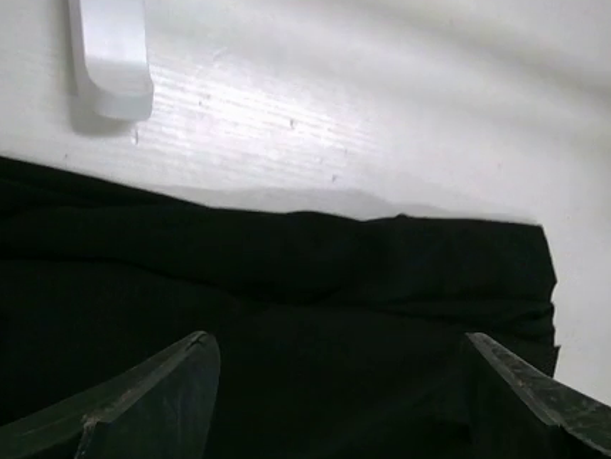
Does the camera see the spot at pixel column 395, row 175 from a shorter distance than the spot at pixel column 293, row 355? (Y/N)
=> N
the spot at pixel column 407, row 30 vs the spot at pixel column 577, row 58, which is further away
=> the spot at pixel column 577, row 58
If you measured from the camera, would the spot at pixel column 509, row 19 or the spot at pixel column 56, row 81 be closer?
=> the spot at pixel column 56, row 81
How much distance separates the camera from the spot at pixel column 380, row 266?
=> 33.1 cm
